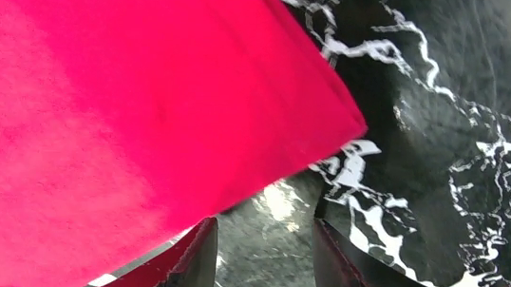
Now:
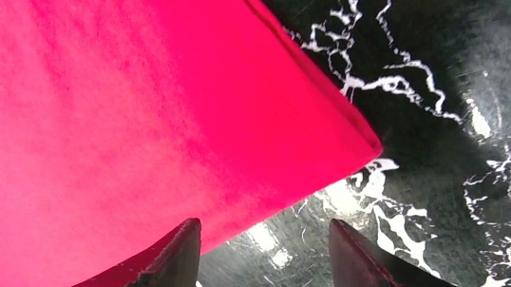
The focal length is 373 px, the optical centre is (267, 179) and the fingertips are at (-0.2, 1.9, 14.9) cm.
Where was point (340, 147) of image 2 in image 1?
[319, 121]
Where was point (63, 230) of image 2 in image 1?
out of view
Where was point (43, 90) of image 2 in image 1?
out of view
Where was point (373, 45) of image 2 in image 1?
[362, 1]
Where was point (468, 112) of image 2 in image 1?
[462, 87]
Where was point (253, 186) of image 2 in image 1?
[208, 171]
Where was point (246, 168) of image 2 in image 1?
[200, 149]
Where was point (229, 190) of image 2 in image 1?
[177, 176]
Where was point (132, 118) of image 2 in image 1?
[49, 82]
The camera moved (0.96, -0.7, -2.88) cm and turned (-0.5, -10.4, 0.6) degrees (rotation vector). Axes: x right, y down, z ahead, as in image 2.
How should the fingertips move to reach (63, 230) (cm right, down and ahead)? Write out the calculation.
In image 1: out of view, so can't triangulate
Estimated depth ≈ 24.1 cm
Right of the camera ≈ -13.4 cm
Down from the camera ≈ 3.3 cm
Offset = (right, down, depth) - fingertips = (-13.4, 3.3, 24.1) - (-0.2, 1.9, 14.9) = (-13.2, 1.4, 9.2) cm
Between the fingers? no
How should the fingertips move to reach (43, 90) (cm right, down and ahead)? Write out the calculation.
In image 1: out of view, so can't triangulate
Estimated depth ≈ 18.6 cm
Right of the camera = (x - centre x) · depth / focal length = (43 - 267) · 18.6 / 373 = -11.2 cm
Down from the camera = (y - centre y) · depth / focal length = (90 - 179) · 18.6 / 373 = -4.4 cm
Offset = (right, down, depth) - fingertips = (-11.2, -4.4, 18.6) - (-0.2, 1.9, 14.9) = (-11.0, -6.3, 3.7) cm
Between the fingers? no
